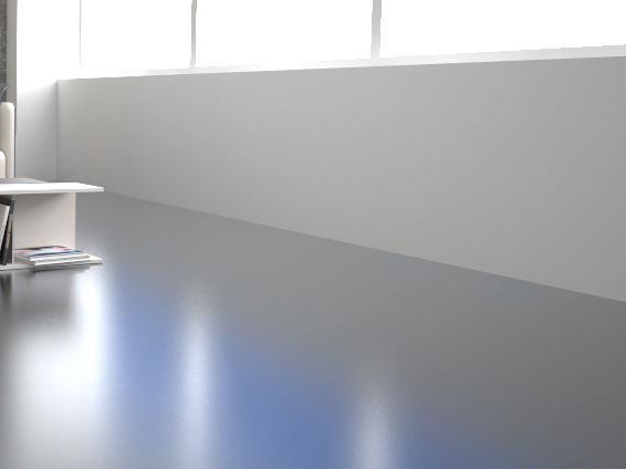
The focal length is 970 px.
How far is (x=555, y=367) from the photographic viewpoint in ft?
8.66

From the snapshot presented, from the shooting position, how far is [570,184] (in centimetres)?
378

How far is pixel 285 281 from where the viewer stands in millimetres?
3748

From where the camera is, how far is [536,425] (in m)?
2.15

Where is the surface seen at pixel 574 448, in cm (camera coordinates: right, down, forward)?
(51, 42, 202)

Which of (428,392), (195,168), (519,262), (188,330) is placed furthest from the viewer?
(195,168)

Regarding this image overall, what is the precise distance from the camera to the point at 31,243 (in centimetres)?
410

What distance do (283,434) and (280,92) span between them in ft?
11.6

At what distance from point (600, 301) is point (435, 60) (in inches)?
60.4

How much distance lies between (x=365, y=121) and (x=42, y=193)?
1.67 m

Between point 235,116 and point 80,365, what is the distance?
3.46 metres

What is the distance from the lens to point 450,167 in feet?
14.1

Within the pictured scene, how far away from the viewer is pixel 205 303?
3.27 meters

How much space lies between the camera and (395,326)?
120 inches

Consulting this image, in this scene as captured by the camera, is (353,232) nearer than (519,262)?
No

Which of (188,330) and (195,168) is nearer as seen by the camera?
(188,330)

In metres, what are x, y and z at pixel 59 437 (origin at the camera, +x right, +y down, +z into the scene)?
(-0.50, 0.40, 1.91)

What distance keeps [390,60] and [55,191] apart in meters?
1.90

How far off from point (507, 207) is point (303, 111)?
1.50m

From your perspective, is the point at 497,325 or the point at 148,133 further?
the point at 148,133

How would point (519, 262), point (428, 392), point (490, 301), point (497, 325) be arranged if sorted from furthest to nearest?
point (519, 262) → point (490, 301) → point (497, 325) → point (428, 392)

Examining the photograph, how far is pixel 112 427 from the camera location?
1.98 m

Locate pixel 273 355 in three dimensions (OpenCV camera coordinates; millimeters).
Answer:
(-107, 322, 2624)
